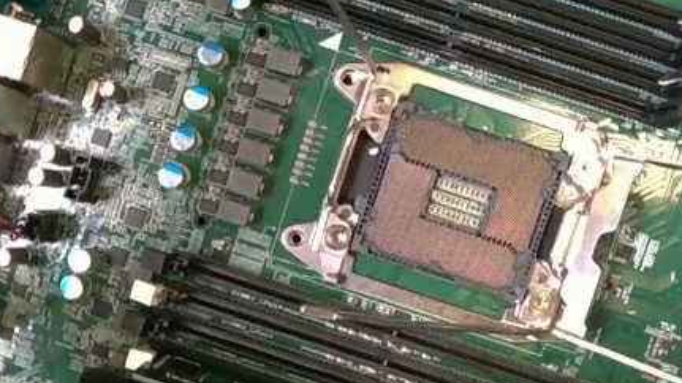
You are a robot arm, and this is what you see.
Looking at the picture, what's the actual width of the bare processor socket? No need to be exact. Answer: Approximately 6 cm
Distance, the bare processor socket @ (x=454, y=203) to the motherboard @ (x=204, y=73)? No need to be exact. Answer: Approximately 9 cm
